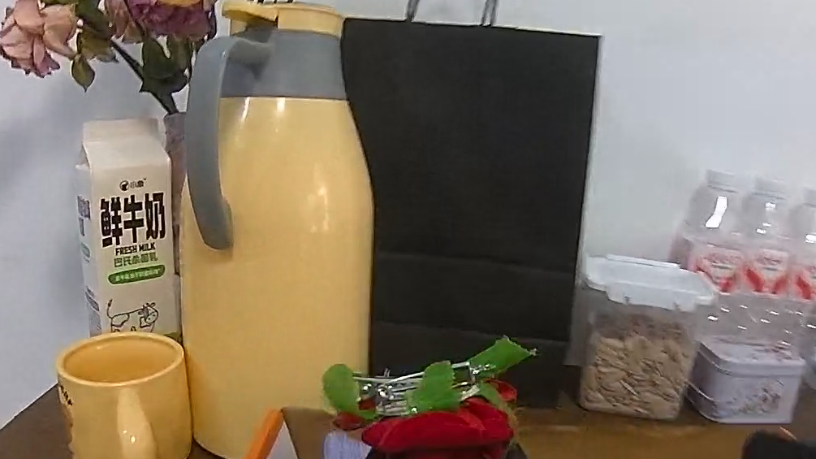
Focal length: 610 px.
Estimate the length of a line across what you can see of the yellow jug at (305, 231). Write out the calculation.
Real size ≈ 13.2 cm
Edges: (181, 230), (373, 233)
Size in the image = √((373 − 181)² + (233 − 230)²) = 192 px
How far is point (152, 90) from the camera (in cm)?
46.0
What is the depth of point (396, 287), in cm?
52.7
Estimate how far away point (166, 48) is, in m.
0.470
